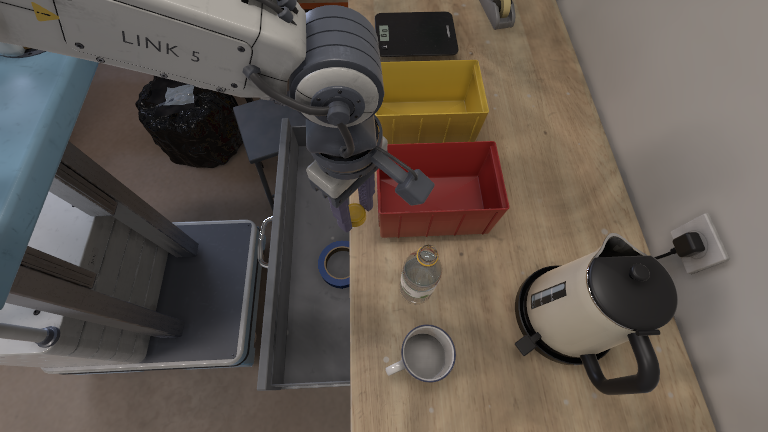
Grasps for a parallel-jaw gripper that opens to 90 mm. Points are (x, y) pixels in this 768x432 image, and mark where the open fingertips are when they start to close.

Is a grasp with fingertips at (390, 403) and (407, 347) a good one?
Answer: No

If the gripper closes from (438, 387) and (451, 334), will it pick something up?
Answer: Yes

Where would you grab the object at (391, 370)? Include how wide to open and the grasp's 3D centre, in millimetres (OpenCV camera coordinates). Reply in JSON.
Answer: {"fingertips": [[404, 376], [419, 323]], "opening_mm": 90, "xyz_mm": [48, 226, 623]}

